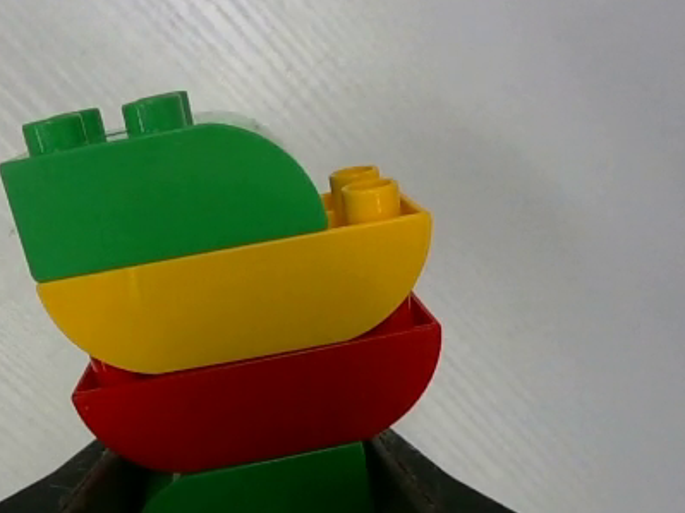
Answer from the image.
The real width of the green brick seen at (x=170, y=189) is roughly 2.3 centimeters.
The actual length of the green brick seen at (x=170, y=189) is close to 4.1 centimeters.
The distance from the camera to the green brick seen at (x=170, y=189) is 9.8 centimeters.
